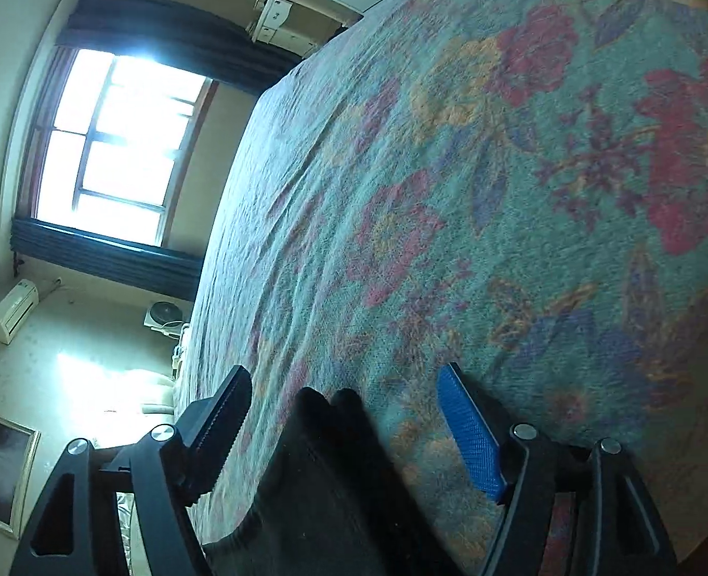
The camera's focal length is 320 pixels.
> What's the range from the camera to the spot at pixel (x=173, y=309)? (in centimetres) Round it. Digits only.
278
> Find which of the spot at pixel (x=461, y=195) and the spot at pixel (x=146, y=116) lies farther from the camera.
spot at pixel (x=146, y=116)
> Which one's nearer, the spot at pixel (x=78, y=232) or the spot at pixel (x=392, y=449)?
spot at pixel (x=392, y=449)
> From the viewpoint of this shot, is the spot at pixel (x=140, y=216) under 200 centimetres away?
no
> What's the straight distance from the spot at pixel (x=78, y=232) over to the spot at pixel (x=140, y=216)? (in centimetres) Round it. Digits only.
73
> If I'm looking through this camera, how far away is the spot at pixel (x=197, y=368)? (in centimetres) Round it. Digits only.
81
